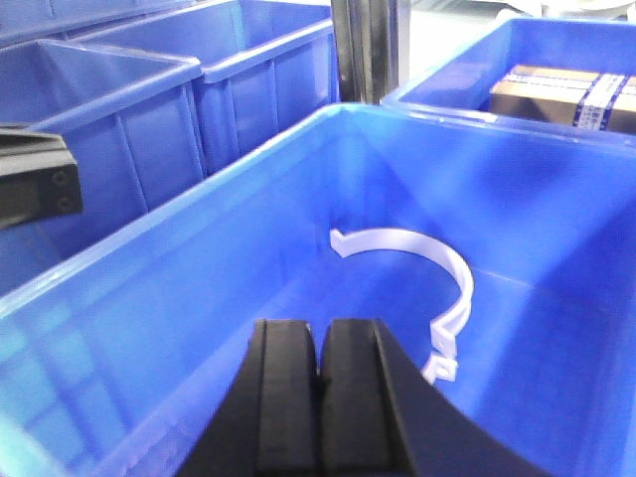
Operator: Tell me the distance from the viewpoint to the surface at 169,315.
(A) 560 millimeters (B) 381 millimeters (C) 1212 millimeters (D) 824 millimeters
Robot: (B)
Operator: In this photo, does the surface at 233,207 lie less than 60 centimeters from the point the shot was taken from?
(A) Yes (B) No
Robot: (A)
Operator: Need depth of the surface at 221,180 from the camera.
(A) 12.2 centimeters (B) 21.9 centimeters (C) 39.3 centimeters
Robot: (C)
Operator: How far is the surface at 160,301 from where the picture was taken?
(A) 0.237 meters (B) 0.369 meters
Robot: (B)
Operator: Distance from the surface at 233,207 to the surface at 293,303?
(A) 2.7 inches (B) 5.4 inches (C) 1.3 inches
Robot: (B)
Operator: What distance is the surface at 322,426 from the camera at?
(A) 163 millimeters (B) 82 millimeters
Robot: (B)
